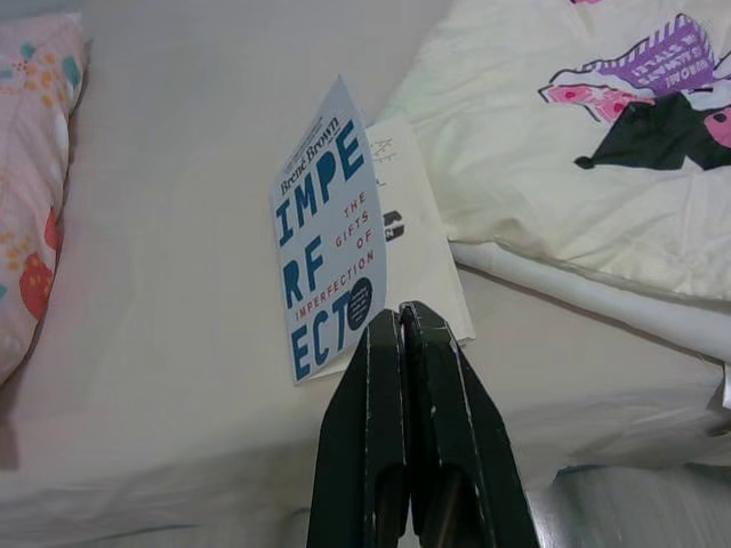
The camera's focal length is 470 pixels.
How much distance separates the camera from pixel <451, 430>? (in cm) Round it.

7 centimeters

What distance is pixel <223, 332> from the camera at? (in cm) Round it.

43 centimeters

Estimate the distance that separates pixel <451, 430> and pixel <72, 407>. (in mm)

480 millimeters

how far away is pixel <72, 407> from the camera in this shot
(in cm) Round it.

44 centimeters

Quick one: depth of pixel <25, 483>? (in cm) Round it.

42 centimeters

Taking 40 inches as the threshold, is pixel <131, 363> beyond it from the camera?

No

